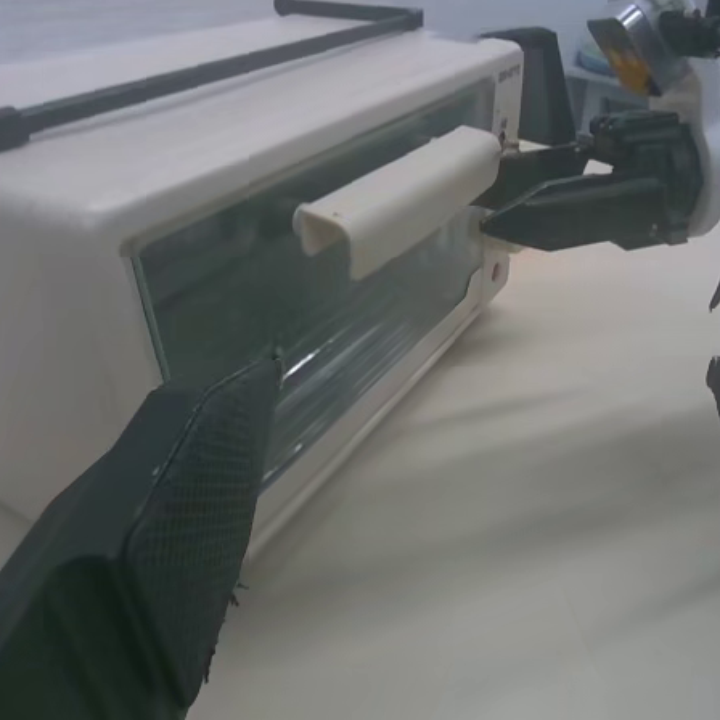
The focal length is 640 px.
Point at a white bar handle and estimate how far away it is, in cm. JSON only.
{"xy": [388, 209], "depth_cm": 21.5}
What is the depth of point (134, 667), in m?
0.062
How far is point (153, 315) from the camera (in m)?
0.173
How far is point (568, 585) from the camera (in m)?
0.268
